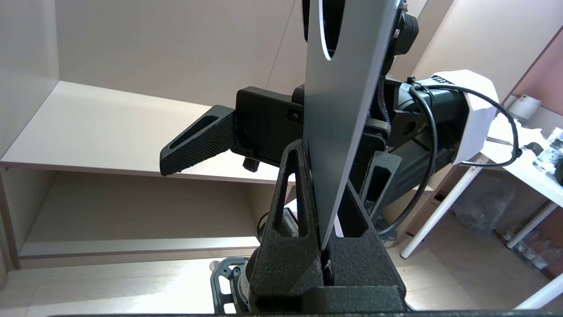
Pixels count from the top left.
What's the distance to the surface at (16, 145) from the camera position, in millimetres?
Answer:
636 millimetres, roughly.
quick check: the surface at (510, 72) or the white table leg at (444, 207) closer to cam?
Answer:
The closer one is the surface at (510, 72).
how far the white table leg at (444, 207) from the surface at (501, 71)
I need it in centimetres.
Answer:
Close to 56 centimetres.
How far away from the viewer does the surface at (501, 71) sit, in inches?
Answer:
It's 40 inches away.
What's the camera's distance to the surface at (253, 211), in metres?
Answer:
Roughly 1.22 metres.
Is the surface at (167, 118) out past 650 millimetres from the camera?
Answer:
yep
